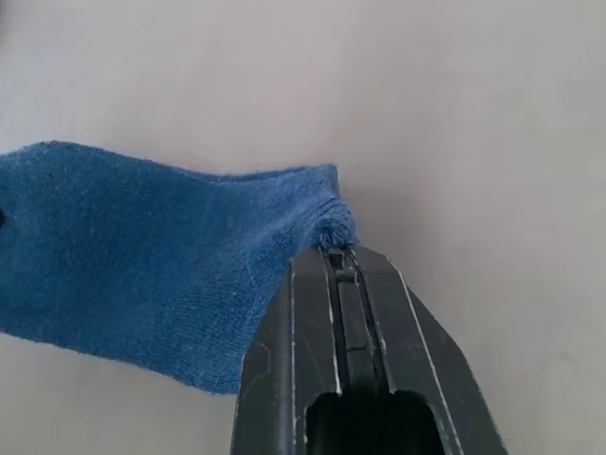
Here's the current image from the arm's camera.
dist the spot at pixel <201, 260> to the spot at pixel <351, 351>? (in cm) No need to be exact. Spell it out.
Nine centimetres
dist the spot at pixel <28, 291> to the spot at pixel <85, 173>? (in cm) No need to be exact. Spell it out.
Four centimetres
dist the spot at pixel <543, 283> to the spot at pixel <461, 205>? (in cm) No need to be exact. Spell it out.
Four centimetres
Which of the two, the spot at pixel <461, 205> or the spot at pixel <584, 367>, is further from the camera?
The spot at pixel <461, 205>
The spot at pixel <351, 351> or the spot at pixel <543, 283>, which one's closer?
The spot at pixel <351, 351>
